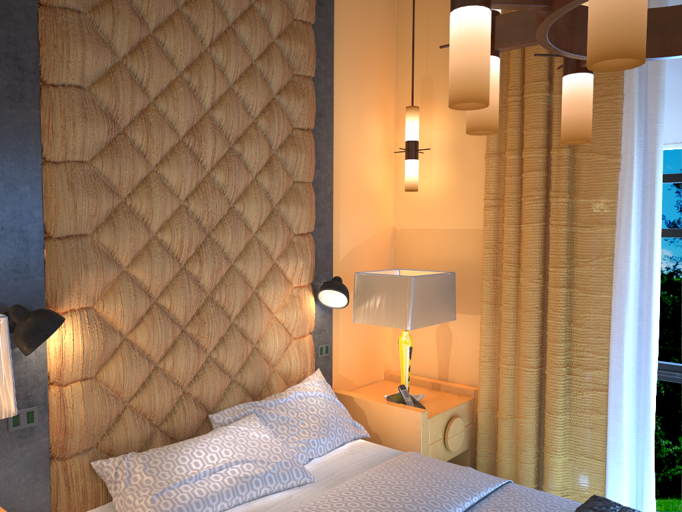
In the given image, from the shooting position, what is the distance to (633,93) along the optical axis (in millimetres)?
2961

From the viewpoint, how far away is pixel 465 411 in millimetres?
3614

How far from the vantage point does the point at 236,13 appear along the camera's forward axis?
2.90 metres

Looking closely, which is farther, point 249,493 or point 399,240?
point 399,240

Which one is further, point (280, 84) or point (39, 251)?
point (280, 84)

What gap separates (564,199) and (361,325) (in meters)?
1.50

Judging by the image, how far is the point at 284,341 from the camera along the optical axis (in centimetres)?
323

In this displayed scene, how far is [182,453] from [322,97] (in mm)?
2088

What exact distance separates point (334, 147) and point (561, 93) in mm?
1319

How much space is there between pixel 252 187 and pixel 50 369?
128 centimetres

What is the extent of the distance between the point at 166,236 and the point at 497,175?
1906 mm

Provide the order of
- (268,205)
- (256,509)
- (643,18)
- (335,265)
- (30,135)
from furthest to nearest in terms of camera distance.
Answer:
(335,265) → (268,205) → (256,509) → (30,135) → (643,18)

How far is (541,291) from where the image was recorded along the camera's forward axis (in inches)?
129

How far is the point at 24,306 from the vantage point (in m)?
2.24

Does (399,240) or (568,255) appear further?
(399,240)

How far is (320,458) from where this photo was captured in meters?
2.98

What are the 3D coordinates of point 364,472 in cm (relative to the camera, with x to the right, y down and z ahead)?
(11, 93, 270)

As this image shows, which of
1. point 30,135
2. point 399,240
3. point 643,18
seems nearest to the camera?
point 643,18

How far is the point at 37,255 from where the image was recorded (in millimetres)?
2263

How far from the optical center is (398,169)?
4087 mm

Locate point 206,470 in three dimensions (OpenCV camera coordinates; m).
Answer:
(-0.56, 0.83, 2.44)

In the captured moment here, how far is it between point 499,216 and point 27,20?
252 cm

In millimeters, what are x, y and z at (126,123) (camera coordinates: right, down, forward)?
(-907, -613, 2493)
